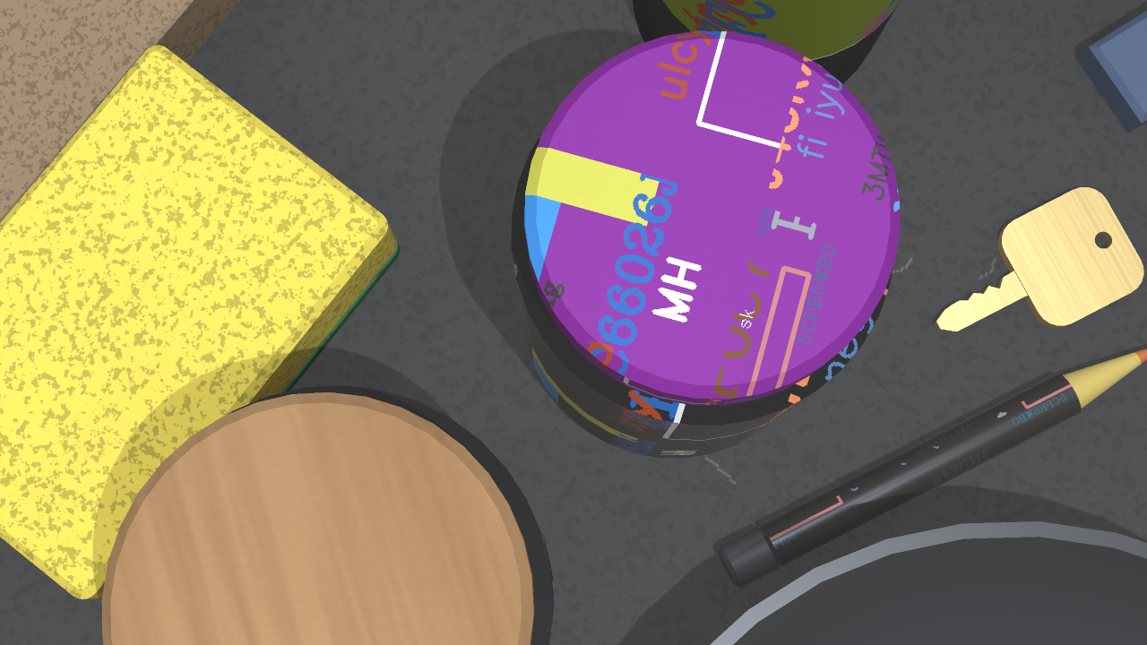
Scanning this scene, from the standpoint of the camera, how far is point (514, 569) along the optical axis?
0.952 ft

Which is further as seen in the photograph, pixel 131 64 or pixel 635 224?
pixel 131 64

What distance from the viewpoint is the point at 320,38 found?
0.402m

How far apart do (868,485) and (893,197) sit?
0.110 metres

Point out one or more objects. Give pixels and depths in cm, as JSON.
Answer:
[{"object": "pen", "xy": [918, 470], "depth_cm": 37.8}, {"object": "key", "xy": [1057, 264], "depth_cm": 39.2}]

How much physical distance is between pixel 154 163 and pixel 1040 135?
20.2cm

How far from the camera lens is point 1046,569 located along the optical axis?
0.348 metres

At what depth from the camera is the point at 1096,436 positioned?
0.390 meters

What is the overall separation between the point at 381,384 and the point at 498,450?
1.21 inches

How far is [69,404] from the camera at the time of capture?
1.177 feet

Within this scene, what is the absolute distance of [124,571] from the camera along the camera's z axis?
0.950 feet

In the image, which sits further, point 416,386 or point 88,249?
point 416,386

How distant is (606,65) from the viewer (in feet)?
0.946

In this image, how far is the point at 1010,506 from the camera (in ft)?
1.271

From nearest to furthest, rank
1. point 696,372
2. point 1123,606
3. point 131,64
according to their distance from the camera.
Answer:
point 696,372, point 1123,606, point 131,64

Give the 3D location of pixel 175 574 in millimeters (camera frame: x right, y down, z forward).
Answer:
(-67, 43, 290)

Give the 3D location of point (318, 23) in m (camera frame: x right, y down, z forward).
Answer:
(-0.060, -0.070, 0.403)

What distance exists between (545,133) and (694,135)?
0.025 m
